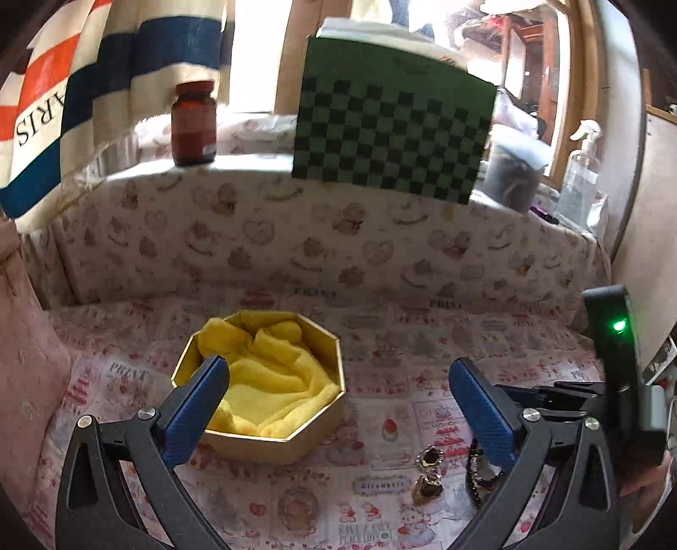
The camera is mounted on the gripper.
I'd like the distance from the camera to the beads near 476,478. Answer: around 136 millimeters
From this vantage point, how far off is pixel 285,210? Answer: around 254 millimeters
Pixel 247,327 closer than 100 millimeters to the lens? Answer yes or no. Answer: no
Which is farther out, pixel 130,231 or pixel 130,288? Answer: pixel 130,288
What is the distance between the camera and pixel 459,214? Answer: around 259 millimeters
What's the as-the-crow-flies distance from pixel 459,214 to the beads near 476,478? Answer: around 260 millimeters
